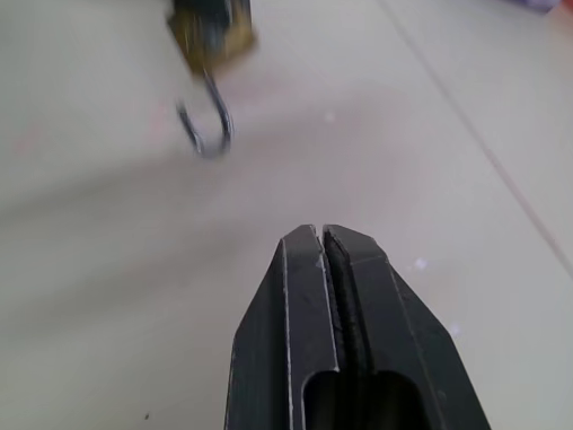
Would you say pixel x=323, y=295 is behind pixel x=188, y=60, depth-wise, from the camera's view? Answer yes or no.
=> no
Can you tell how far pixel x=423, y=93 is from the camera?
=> 29.3 cm
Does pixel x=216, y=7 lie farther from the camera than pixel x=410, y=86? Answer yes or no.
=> no
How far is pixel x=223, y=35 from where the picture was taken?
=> 14.8 cm
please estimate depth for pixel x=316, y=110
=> 25.2 cm
